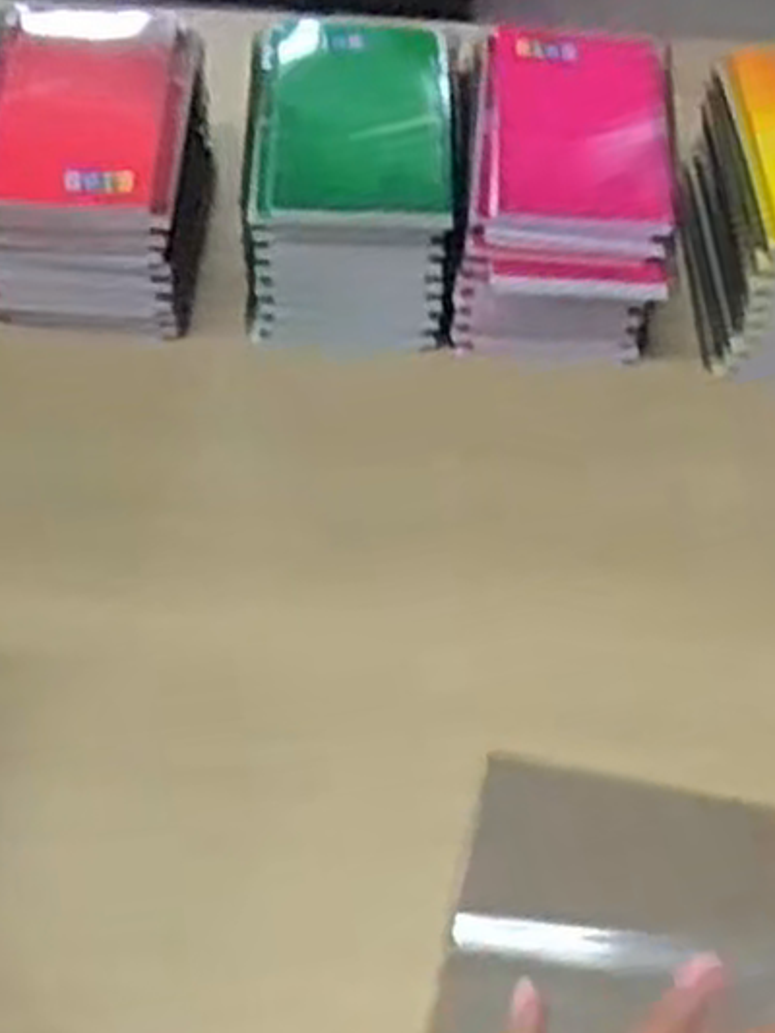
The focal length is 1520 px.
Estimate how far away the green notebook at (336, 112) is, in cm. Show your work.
Endpoints: (251, 115), (452, 115)
Physical size ≈ 9.5 cm
Size in pixels = 452 - 251 = 201 px
Depth = focal length * physical size / size in pixels = 1520 * 9.5 / 201 = 71.8 cm
